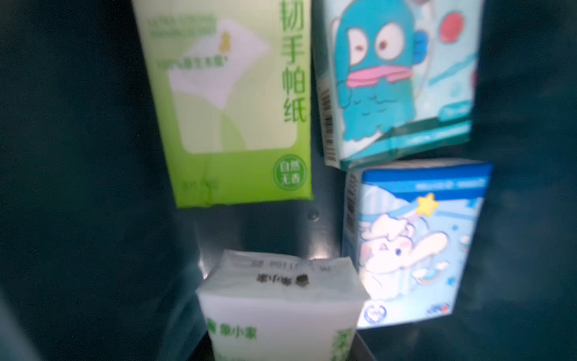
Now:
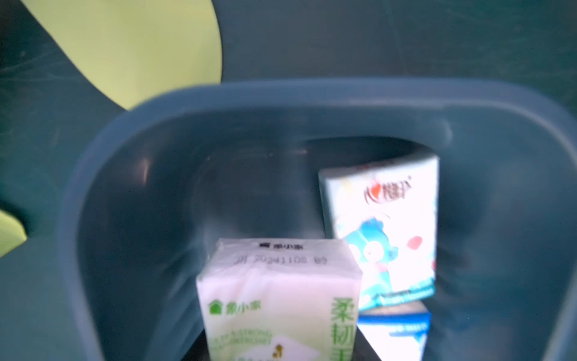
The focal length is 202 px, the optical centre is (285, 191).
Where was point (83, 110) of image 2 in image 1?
out of view
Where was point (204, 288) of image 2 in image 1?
moved
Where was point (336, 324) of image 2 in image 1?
moved
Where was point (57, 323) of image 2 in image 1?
out of view
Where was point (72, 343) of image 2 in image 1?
out of view
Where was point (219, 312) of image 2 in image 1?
moved
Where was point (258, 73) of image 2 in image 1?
out of view
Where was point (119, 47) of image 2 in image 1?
out of view
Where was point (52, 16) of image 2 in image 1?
out of view
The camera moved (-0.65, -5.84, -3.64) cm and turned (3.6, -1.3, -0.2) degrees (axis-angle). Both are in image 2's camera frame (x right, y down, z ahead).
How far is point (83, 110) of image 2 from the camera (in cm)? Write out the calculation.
Match in image 1: out of view, so can't triangulate
Depth ≈ 10.6 cm
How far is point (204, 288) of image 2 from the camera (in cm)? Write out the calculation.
Match in image 1: it moved, so can't triangulate
Depth ≈ 6.0 cm
